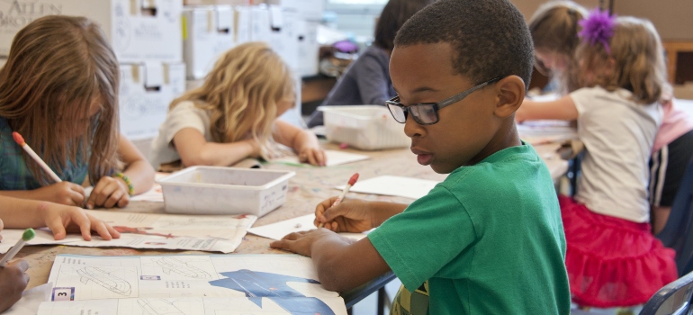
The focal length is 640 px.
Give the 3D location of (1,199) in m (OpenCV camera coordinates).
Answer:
(-0.58, 0.07, 1.08)

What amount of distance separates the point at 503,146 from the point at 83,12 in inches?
71.8

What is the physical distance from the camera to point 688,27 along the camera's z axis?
11.9ft

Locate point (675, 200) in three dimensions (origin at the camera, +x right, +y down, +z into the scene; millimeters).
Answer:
(945, 123, 1849)

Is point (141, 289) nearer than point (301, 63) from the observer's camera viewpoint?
Yes

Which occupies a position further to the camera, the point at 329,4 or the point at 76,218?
the point at 329,4

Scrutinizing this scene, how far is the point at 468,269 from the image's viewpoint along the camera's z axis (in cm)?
79

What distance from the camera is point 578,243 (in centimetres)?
196

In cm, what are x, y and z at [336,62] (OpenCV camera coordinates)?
(-7, -64, 437)

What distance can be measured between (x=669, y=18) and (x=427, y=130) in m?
3.39

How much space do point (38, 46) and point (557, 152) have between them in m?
1.47

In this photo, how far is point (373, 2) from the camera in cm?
507

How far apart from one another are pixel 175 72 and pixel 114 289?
2342 millimetres

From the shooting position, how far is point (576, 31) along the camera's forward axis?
92.6 inches

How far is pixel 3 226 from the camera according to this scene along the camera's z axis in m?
1.04

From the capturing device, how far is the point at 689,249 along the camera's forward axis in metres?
1.54

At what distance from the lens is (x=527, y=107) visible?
2.22 m

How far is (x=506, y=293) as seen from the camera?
771mm

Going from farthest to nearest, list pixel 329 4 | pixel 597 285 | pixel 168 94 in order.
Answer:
pixel 329 4 > pixel 168 94 > pixel 597 285

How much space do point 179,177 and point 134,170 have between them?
0.25 metres

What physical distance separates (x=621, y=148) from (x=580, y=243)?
0.34 metres

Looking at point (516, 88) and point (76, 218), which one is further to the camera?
point (76, 218)

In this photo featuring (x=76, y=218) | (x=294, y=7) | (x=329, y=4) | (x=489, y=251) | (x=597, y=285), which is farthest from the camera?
(x=329, y=4)
